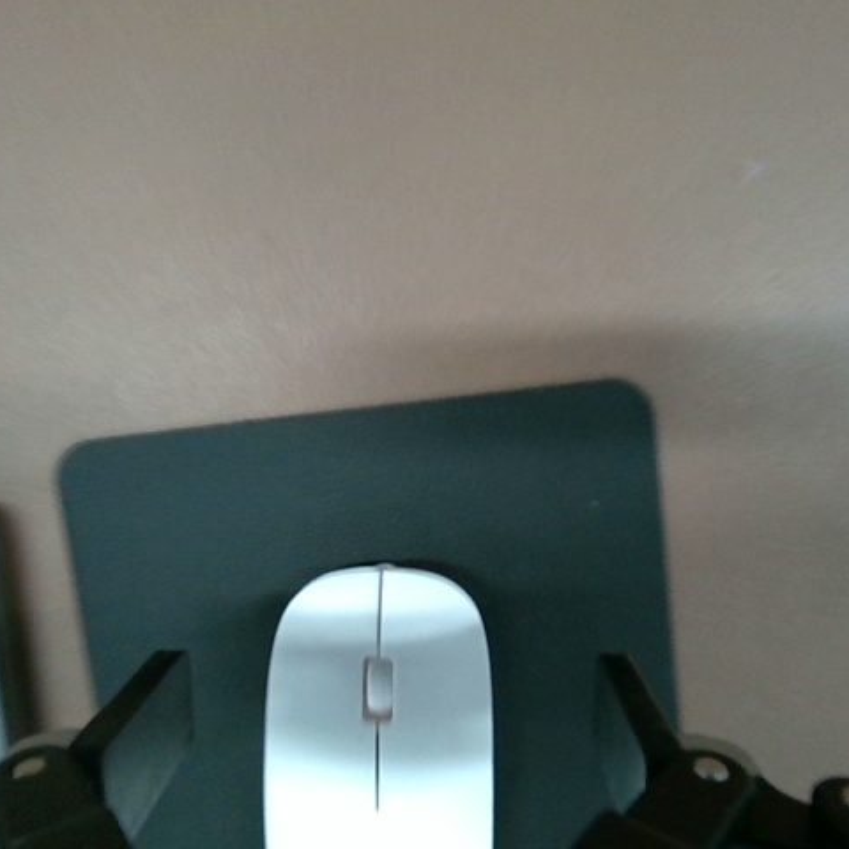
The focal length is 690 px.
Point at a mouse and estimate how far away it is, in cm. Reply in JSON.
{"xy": [381, 681], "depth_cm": 16.6}
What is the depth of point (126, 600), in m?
0.187
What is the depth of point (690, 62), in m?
0.176
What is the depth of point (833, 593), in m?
0.187
